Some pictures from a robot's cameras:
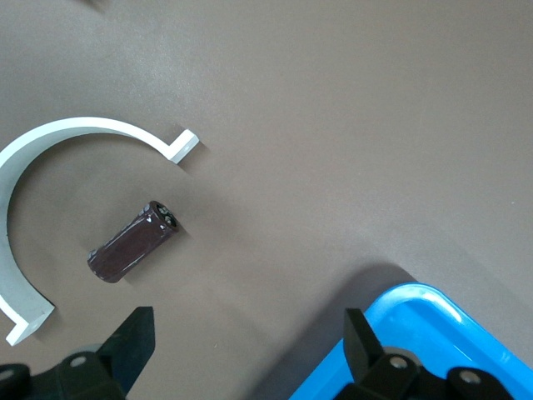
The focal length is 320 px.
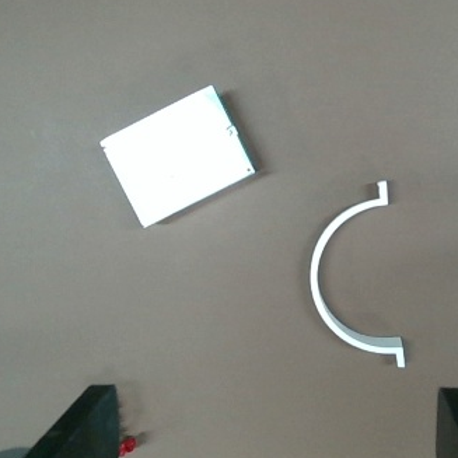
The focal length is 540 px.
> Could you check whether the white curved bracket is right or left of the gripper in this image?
right
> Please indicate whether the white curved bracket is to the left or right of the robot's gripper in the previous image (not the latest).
left
